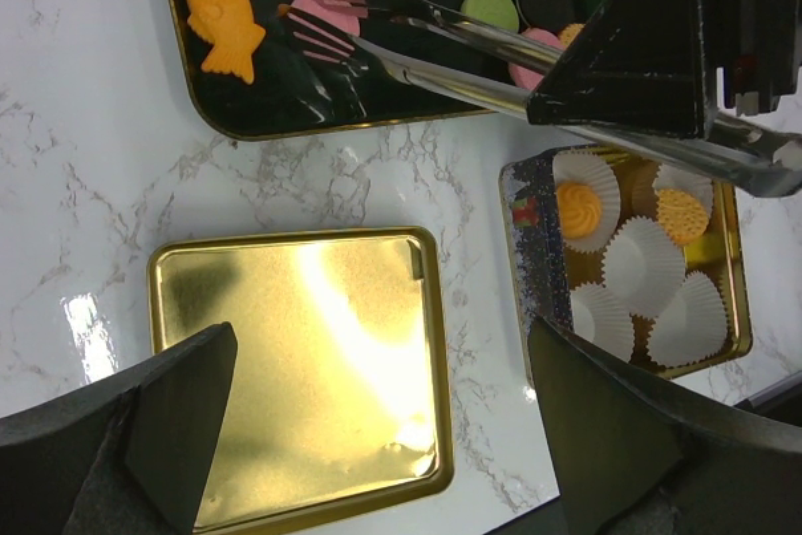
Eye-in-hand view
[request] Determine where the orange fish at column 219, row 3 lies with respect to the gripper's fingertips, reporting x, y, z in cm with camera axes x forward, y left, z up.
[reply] (13.4, 8.9, 16.6)
